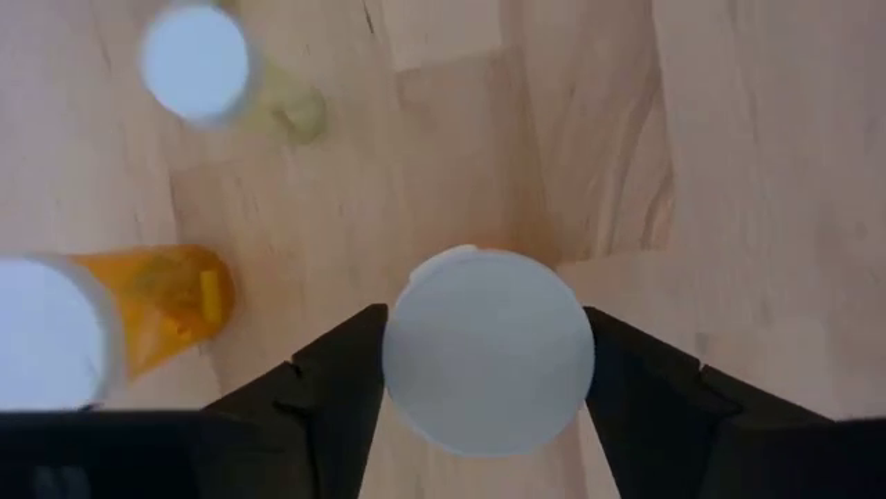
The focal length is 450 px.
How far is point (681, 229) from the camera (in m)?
0.17
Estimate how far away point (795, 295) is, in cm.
17.0
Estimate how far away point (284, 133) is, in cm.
16.8
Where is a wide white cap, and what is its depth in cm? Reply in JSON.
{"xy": [195, 47], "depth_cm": 10.6}
